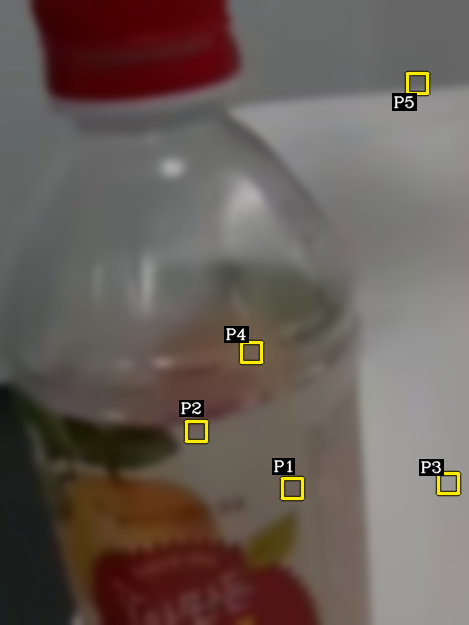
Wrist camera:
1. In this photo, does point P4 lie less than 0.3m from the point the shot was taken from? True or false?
True.
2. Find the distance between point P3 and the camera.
0.360m.
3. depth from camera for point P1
0.164m.
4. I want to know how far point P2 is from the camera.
0.153m.
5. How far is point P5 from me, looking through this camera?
1.582m.
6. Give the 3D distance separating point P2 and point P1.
0.023m.
